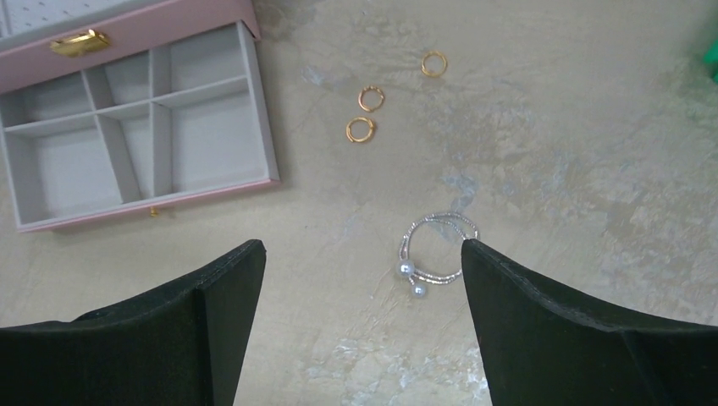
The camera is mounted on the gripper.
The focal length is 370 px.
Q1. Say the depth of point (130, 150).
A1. Somewhere near 320 millimetres.

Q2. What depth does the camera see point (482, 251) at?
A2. Maybe 125 millimetres.

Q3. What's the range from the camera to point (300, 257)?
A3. It's 316 millimetres away.

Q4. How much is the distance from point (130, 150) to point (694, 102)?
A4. It comes to 479 millimetres.

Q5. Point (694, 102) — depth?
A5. Somewhere near 298 millimetres.

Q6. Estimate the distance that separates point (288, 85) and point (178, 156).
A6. 114 millimetres

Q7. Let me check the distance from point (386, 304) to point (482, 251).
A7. Looks like 197 millimetres.

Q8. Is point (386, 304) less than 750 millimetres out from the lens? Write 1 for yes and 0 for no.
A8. 1

